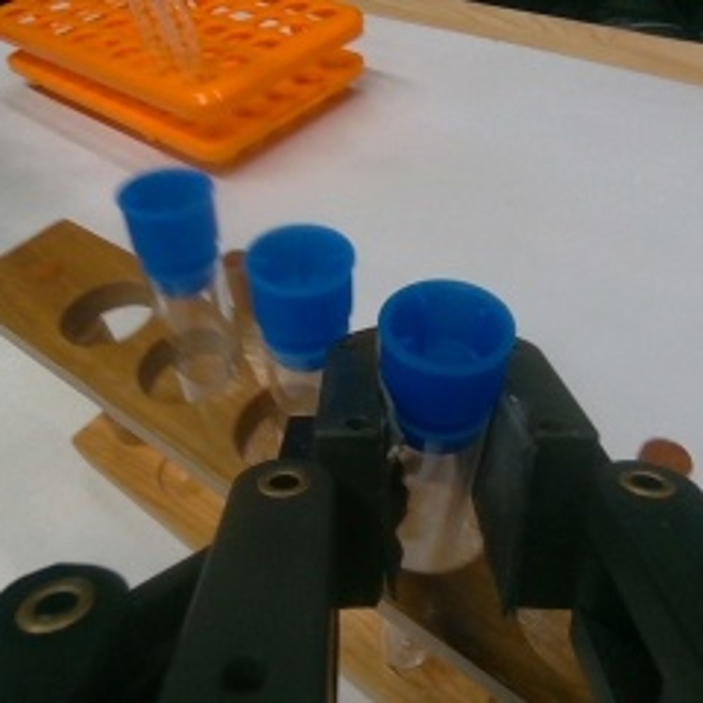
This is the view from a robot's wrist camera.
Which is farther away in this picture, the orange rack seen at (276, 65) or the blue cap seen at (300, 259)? The orange rack is the farther one.
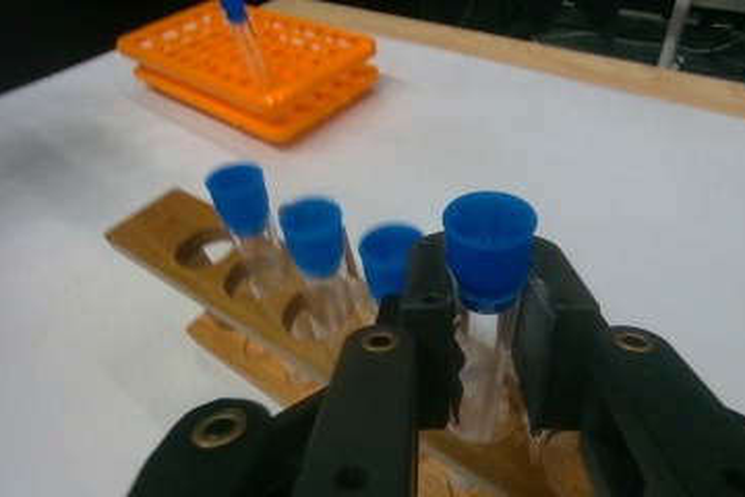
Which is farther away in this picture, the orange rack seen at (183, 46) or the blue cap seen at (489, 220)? The orange rack is the farther one.
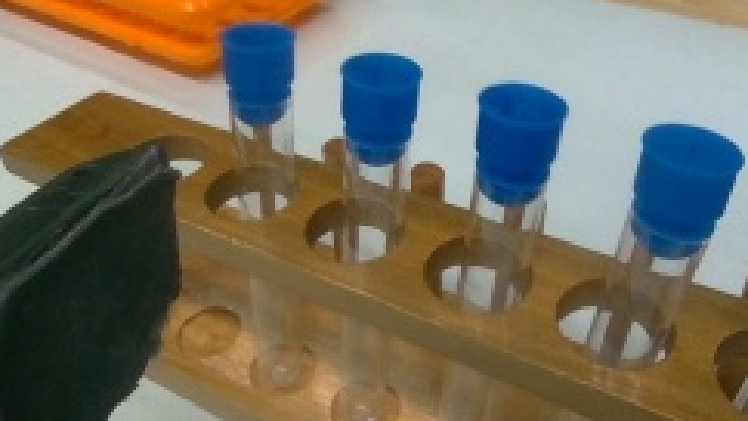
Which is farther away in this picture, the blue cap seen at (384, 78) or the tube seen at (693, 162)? The blue cap is the farther one.
